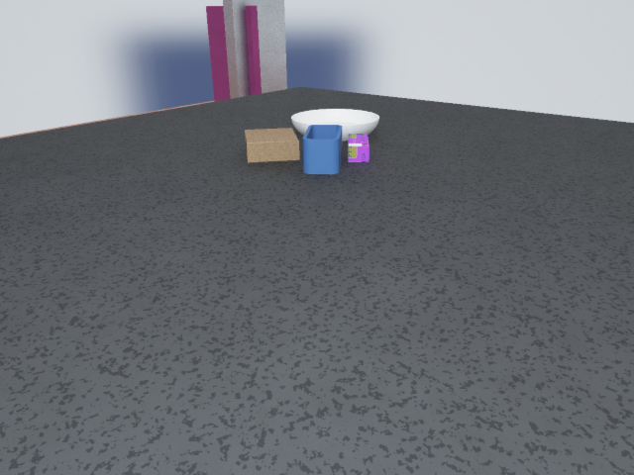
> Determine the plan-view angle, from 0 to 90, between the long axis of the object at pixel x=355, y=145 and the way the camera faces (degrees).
3°.
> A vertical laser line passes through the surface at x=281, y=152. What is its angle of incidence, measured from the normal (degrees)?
90°.
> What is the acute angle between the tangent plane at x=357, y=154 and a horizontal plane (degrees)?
90°.
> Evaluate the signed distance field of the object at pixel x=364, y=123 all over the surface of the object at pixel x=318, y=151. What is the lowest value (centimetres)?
5.8 centimeters.
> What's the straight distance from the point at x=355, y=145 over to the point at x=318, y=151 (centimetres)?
6.1 centimeters.
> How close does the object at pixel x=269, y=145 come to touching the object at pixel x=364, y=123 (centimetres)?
3.0 centimeters.
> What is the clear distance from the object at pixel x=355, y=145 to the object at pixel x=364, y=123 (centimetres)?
2.8 centimeters.
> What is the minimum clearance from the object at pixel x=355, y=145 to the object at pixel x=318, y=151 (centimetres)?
0.7 centimeters.
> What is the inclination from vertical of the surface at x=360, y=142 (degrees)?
88°.
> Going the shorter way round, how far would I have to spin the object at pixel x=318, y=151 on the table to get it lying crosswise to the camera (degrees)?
85°.
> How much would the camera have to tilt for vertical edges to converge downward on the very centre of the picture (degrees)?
66°.
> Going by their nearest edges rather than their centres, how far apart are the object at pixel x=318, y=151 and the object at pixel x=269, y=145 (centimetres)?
0.9 centimeters.
